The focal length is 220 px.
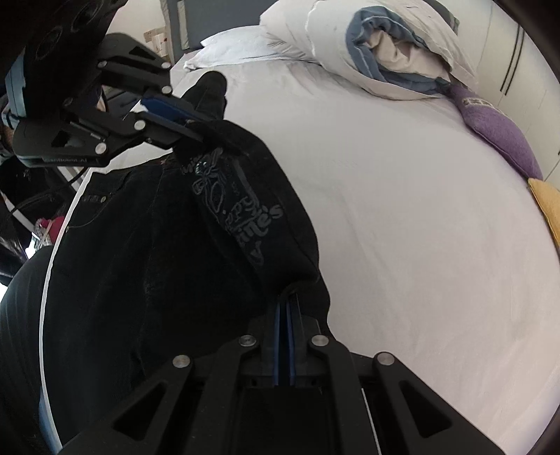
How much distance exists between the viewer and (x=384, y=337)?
5.96 inches

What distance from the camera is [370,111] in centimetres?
33.0

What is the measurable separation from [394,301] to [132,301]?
227mm

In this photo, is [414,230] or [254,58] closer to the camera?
[414,230]

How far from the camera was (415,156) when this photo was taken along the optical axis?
0.874 feet

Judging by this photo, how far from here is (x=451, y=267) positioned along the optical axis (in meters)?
0.179

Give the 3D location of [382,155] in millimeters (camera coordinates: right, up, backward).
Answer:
(142, 121, -262)

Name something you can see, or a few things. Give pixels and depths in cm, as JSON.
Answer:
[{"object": "pants", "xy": [140, 263], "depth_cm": 16.2}, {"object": "white sheet", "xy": [420, 228], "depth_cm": 20.3}]

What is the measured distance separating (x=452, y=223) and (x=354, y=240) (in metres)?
0.146

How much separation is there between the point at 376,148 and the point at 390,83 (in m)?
0.262

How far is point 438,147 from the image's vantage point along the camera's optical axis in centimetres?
28.8

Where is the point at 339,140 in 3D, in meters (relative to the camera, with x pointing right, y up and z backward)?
(0.083, 0.145, -0.275)

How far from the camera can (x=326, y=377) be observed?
6.2 centimetres

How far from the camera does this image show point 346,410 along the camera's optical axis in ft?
0.139

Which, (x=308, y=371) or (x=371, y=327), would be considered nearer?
(x=308, y=371)

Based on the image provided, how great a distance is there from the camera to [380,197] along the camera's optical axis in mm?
224

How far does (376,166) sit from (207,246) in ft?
0.743

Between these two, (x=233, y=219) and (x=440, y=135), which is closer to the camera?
(x=233, y=219)
